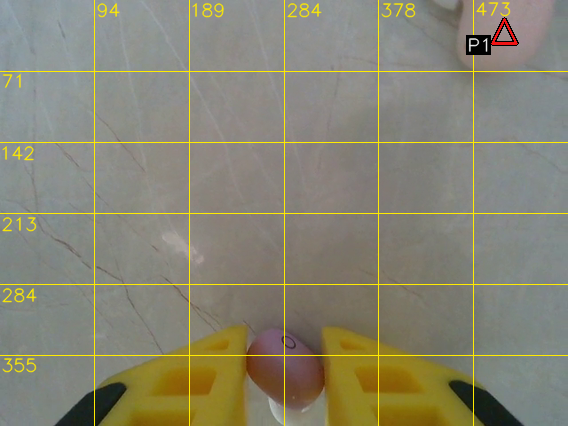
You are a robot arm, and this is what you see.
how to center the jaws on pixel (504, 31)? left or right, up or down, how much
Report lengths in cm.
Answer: right 4.0, then up 7.5
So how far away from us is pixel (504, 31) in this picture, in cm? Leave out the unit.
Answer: 6.3
